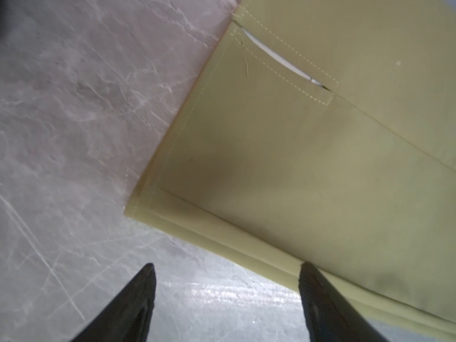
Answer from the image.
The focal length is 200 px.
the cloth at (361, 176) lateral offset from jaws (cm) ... right 10.5
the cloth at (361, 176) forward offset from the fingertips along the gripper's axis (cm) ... 7.5
